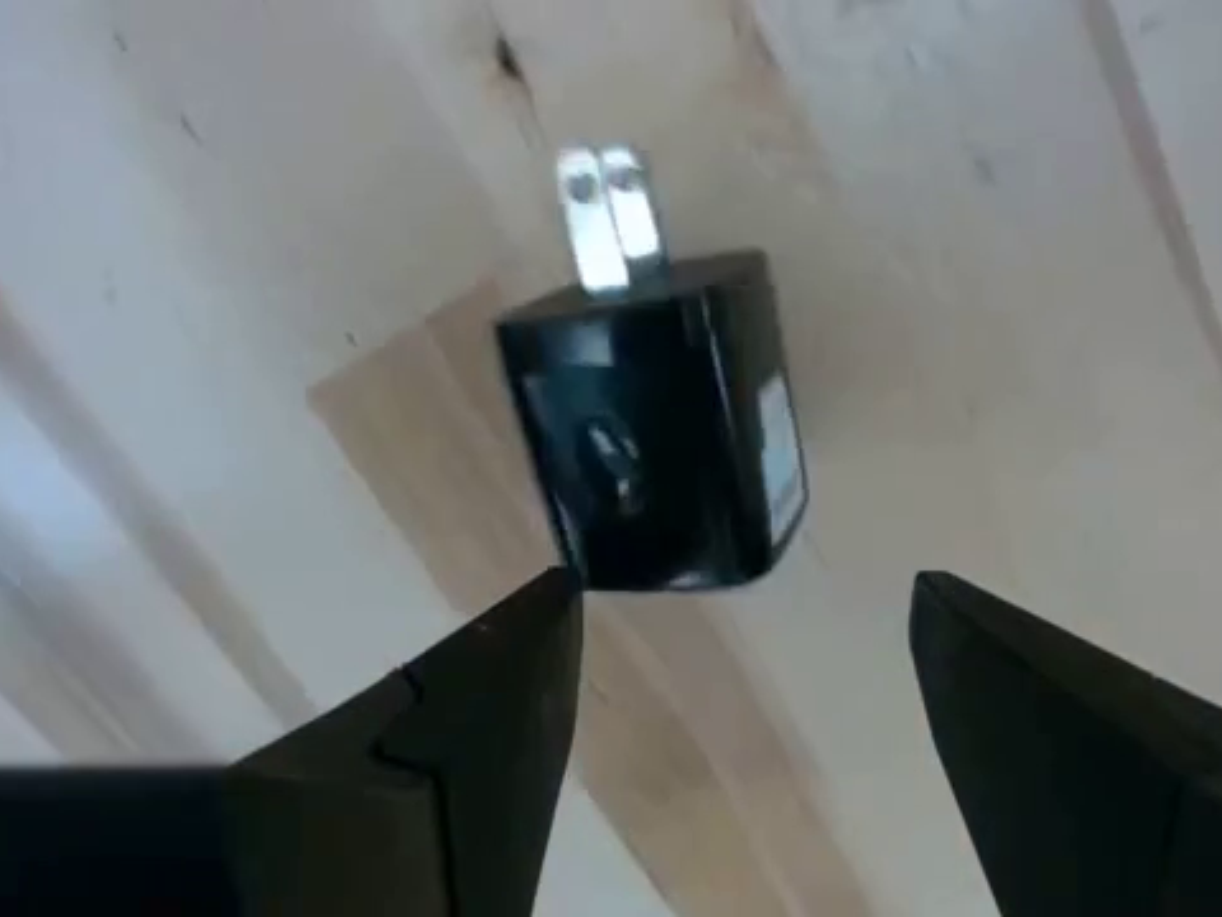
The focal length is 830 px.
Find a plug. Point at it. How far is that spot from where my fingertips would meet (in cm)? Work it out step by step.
Where the fingertips would meet: at (752, 604), depth ≈ 10.9 cm
Plug: at (658, 447), depth ≈ 10.6 cm
Ahead = object depth − fingertip depth = 10.6 − 10.9 = -0.3 cm
Right of the fingertips ≈ -1.2 cm
Down from the fingertips ≈ -2.1 cm
Total distance = √(ahead² + right² + down²) = √((-0.3)² + (-1.2)² + (-2.1)²) = 2.4 cm
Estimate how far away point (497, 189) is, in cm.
12.5
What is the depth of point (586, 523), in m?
0.11
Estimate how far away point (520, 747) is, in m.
0.08
